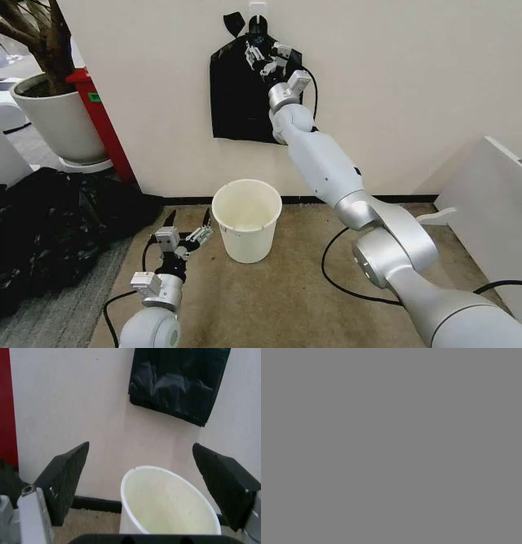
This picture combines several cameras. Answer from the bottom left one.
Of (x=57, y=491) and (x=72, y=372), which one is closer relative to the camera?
(x=57, y=491)

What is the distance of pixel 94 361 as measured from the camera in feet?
1.513

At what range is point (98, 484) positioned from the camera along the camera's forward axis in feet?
1.988

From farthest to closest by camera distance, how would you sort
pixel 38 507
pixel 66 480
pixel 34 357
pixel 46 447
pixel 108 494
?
pixel 108 494 → pixel 46 447 → pixel 34 357 → pixel 66 480 → pixel 38 507

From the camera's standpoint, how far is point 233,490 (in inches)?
3.15

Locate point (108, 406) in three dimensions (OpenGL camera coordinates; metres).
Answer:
(-0.087, 0.122, -0.510)

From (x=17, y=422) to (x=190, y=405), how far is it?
0.648 metres

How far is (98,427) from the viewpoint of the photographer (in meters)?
0.530

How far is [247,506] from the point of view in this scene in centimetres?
7.3

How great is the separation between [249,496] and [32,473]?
27.11 inches

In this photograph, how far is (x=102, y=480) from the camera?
0.603 metres

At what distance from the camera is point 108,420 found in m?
0.526

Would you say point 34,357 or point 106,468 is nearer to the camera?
point 34,357

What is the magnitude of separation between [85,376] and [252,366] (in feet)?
2.107

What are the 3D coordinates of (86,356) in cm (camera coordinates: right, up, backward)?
(-15.5, 23.9, -45.4)

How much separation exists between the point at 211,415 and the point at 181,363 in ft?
0.773

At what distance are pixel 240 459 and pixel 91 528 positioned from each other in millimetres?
735

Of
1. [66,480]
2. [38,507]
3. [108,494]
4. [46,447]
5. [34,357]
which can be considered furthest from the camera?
[108,494]

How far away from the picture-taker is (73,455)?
0.325 feet

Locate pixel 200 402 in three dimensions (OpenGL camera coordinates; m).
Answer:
(0.255, 0.125, -0.477)

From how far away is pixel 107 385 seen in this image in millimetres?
489

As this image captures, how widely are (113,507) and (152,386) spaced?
45.0 cm

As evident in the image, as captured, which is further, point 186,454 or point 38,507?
point 186,454
